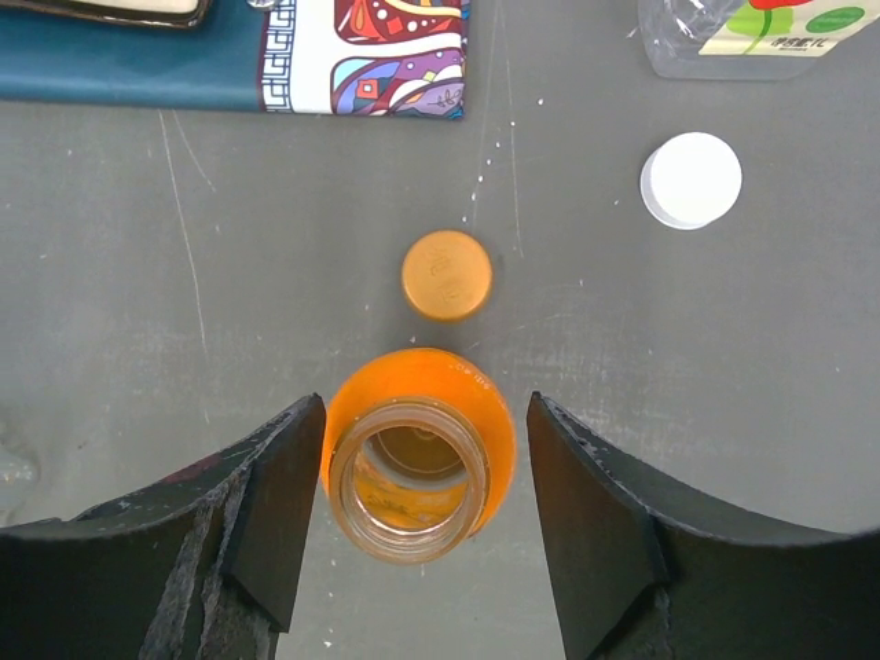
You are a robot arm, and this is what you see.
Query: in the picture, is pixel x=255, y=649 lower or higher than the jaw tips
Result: lower
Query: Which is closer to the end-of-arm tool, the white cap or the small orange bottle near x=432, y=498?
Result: the small orange bottle
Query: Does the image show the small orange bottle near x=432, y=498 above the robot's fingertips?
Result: no
